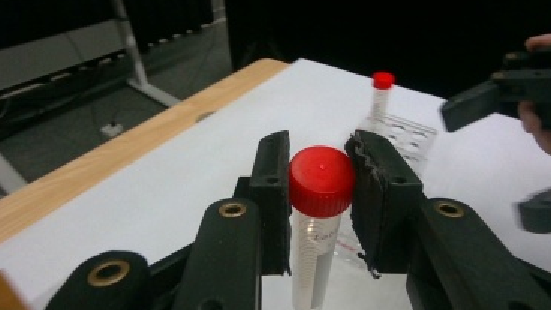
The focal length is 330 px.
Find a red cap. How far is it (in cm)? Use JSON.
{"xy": [322, 169], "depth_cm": 8.7}
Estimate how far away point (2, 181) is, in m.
1.232
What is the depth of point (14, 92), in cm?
172.7
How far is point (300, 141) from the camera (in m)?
0.461
